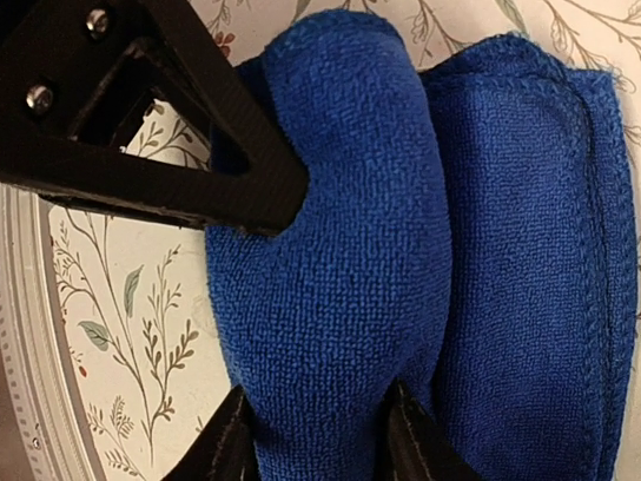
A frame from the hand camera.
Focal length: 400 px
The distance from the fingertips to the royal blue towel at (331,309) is 34 mm.
